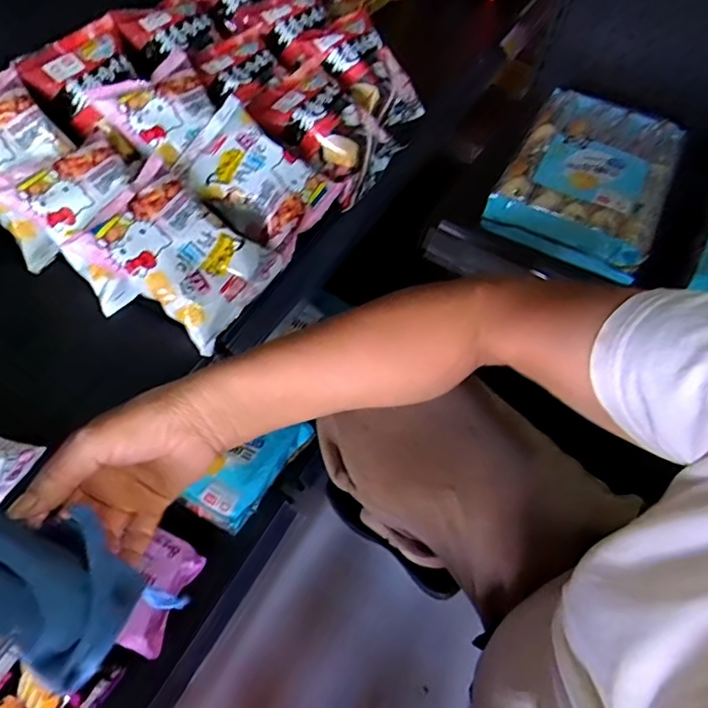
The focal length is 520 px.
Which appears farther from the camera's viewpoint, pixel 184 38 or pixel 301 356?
pixel 184 38

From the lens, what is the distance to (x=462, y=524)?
0.461m

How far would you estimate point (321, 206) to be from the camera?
604 mm

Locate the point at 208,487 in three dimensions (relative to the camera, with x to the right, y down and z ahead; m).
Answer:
(-0.200, 0.183, 0.716)

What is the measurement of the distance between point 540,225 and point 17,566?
579 millimetres

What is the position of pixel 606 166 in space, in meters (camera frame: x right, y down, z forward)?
(0.304, -0.225, 0.627)

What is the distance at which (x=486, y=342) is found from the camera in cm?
37.3

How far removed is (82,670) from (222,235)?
0.376m

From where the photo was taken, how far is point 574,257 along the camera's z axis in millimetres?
611

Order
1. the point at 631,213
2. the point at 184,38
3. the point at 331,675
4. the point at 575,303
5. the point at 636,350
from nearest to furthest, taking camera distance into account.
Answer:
1. the point at 636,350
2. the point at 575,303
3. the point at 631,213
4. the point at 184,38
5. the point at 331,675

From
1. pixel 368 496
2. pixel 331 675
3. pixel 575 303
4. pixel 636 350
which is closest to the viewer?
pixel 636 350

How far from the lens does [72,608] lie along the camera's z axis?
0.945 ft

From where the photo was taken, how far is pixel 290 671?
0.742m

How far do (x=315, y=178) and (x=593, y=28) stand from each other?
526mm

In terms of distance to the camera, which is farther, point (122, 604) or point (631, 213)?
point (631, 213)

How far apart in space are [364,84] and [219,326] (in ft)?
1.291

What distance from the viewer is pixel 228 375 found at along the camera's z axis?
0.352 m

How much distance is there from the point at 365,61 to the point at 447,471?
561 millimetres

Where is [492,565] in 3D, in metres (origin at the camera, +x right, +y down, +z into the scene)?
(0.126, 0.193, 0.477)

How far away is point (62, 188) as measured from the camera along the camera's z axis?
0.525 metres

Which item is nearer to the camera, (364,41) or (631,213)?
(631,213)

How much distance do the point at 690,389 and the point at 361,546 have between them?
24.85 inches

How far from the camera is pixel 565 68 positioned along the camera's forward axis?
0.883 metres
